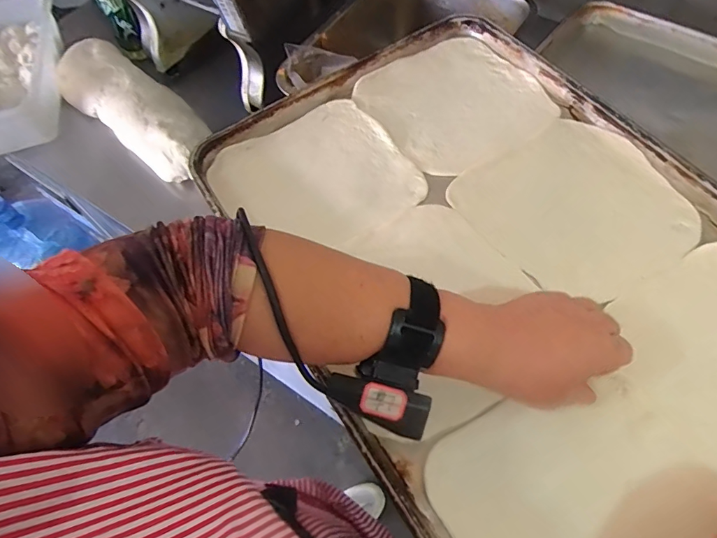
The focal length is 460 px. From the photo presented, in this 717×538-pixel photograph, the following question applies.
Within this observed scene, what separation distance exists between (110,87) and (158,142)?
130 millimetres

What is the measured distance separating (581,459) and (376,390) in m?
0.17

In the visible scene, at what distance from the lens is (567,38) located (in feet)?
2.06

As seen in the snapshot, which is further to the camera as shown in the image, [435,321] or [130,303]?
[435,321]

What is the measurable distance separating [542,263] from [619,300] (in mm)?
71

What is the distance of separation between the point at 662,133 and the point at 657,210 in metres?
0.14

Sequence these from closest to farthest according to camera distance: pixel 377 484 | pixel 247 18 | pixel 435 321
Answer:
pixel 435 321
pixel 247 18
pixel 377 484

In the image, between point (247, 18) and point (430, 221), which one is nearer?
point (430, 221)

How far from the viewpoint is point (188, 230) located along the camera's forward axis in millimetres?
287

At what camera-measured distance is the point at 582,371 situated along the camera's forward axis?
1.021ft

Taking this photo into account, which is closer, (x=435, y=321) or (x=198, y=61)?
(x=435, y=321)

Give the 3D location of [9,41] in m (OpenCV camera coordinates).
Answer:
(-0.607, -0.396, 0.809)

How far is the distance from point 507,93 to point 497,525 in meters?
0.46

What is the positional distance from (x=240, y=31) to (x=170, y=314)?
1.732 ft

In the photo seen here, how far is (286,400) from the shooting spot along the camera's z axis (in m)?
1.36

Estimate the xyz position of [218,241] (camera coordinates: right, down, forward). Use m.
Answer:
(-0.086, -0.017, 0.286)

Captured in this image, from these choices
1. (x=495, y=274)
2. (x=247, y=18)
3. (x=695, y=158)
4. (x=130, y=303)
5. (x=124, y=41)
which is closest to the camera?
(x=130, y=303)

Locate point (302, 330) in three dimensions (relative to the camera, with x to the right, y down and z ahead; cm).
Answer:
(-3.5, 3.9, 29.2)

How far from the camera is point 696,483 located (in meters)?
0.34

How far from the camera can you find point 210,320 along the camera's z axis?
0.28 metres

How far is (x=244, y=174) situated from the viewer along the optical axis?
530mm

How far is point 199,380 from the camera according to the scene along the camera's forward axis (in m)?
1.40

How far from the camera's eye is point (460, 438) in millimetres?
362
